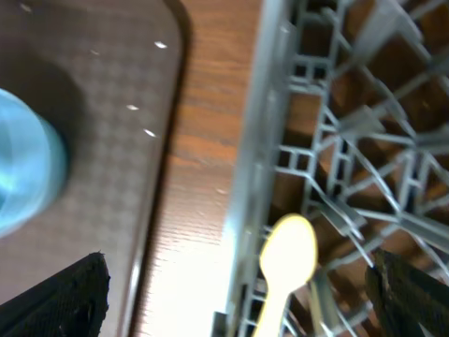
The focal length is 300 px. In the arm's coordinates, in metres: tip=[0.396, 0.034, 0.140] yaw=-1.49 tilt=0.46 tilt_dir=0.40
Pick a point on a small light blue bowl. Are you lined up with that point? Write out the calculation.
Small light blue bowl: pixel (0, 149)
Where the gripper would land: (256, 229)
Offset right in the image ≈ -0.236 m
Offset up in the image ≈ 0.051 m
Image right, in the arm's axes = (cos(yaw), sin(yaw)) = (cos(-1.49), sin(-1.49)) = (0.081, -0.997)
Image up, in the arm's axes = (-sin(yaw), cos(yaw)) = (0.997, 0.081)
Move = offset right × image right + offset up × image up = -0.236 × (0.081, -0.997) + 0.051 × (0.997, 0.081) = (0.032, 0.239) m
Goal = tip + move = (0.396, 0.034) + (0.032, 0.239) = (0.428, 0.273) m
Distance to move = √(0.032² + 0.239²) = 0.241 m
Lined up (within 0.02 m)? 0.241 ≥ 0.02, so no
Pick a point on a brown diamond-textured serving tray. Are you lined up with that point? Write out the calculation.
Brown diamond-textured serving tray: pixel (83, 55)
Where the gripper would land: (256, 229)
Offset right in the image ≈ -0.157 m
Offset up in the image ≈ 0.133 m
Image right, in the arm's axes = (cos(yaw), sin(yaw)) = (cos(-1.49), sin(-1.49)) = (0.081, -0.997)
Image up, in the arm's axes = (-sin(yaw), cos(yaw)) = (0.997, 0.081)
Move = offset right × image right + offset up × image up = -0.157 × (0.081, -0.997) + 0.133 × (0.997, 0.081) = (0.120, 0.167) m
Goal = tip + move = (0.396, 0.034) + (0.120, 0.167) = (0.516, 0.201) m
Distance to move = √(0.120² + 0.167²) = 0.206 m
Lined up (within 0.02 m)? 0.206 ≥ 0.02, so no
